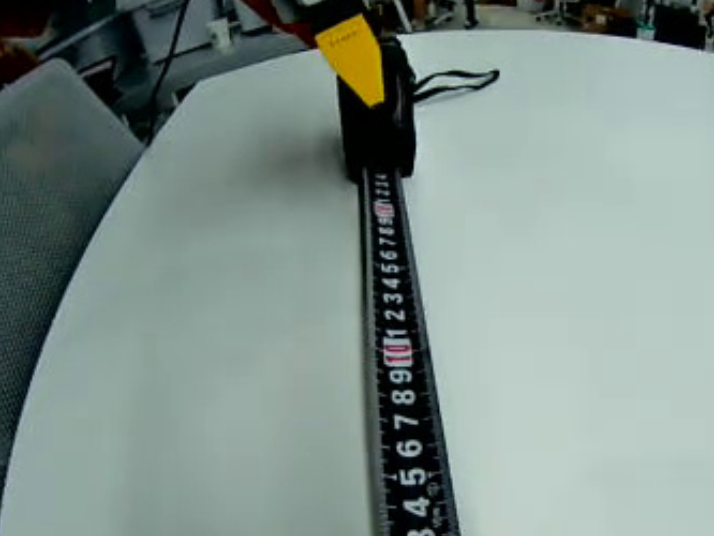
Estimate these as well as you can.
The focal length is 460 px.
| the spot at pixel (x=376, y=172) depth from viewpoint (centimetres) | 26.9 |
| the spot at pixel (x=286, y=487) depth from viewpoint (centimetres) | 14.3 |
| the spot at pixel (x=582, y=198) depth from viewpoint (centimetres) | 24.8 |
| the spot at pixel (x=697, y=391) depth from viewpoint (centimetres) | 13.9 |
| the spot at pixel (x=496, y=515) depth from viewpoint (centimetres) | 12.2 |
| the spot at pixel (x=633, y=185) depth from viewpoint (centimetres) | 25.7 |
